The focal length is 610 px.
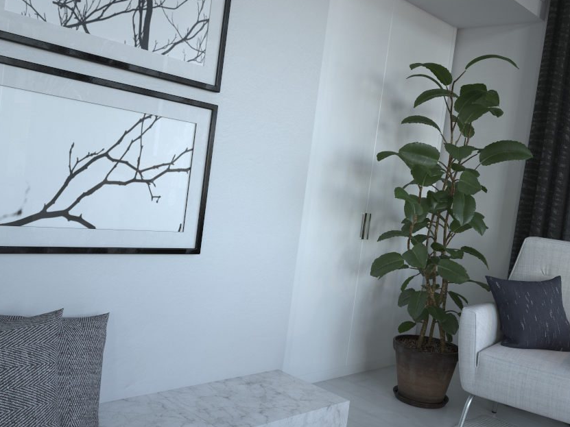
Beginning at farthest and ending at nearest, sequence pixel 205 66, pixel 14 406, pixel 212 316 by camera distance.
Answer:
pixel 212 316 → pixel 205 66 → pixel 14 406

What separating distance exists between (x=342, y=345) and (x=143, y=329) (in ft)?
4.01

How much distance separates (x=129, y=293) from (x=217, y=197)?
0.45 meters

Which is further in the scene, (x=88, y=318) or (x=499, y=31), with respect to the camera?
(x=499, y=31)

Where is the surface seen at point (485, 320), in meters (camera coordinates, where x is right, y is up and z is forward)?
(0.78, -0.42, 2.35)

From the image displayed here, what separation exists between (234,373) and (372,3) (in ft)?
5.78

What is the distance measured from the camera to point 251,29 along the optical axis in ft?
7.20

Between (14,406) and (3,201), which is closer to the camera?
(14,406)

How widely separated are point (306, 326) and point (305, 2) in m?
1.40

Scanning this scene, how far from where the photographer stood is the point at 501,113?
8.30ft

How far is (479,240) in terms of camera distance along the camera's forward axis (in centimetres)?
318

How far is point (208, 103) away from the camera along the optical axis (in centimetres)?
208

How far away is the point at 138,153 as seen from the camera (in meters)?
1.92

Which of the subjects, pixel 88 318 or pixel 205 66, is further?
pixel 205 66

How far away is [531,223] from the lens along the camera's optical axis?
2.83m

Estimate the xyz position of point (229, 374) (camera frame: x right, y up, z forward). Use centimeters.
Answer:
(-21, -61, 234)

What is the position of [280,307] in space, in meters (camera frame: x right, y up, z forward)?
(-0.02, -0.38, 2.48)

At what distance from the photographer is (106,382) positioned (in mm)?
1971

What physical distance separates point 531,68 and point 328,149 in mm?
1189

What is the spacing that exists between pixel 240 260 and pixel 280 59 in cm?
78

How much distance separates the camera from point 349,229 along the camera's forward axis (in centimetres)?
289

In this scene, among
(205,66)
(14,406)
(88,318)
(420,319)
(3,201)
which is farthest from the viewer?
(420,319)

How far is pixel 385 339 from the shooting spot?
3.23 metres
